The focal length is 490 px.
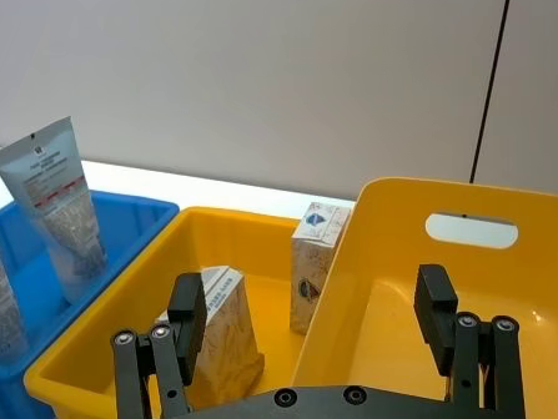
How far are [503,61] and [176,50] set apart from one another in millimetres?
382

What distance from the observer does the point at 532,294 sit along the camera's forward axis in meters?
0.449

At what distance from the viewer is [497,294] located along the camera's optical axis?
0.462 meters

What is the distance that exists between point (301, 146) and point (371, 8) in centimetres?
18.4

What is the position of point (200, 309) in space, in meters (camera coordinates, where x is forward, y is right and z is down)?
(0.174, -0.028, 0.036)

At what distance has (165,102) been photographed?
26.42 inches

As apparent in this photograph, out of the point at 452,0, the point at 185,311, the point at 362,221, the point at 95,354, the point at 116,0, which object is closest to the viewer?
the point at 185,311

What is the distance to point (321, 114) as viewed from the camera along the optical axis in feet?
1.968

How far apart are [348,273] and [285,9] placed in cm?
32.0

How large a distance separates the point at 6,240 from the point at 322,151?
0.368 metres

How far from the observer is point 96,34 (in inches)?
25.76

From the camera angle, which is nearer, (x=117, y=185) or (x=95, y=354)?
(x=95, y=354)

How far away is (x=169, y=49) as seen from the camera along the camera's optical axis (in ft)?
2.068

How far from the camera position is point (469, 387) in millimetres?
136

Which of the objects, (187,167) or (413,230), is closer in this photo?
(413,230)

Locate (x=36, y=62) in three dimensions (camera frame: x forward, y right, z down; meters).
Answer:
(0.705, -0.340, -0.206)

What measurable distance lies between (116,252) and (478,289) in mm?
382

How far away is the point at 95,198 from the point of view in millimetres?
522

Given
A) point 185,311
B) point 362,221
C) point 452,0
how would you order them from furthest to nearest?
1. point 452,0
2. point 362,221
3. point 185,311

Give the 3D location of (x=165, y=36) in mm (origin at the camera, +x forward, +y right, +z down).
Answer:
(623, -141, -215)

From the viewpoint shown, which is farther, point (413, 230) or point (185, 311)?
point (413, 230)

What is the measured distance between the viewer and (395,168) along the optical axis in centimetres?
60.3

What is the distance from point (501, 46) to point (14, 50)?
63.5 cm
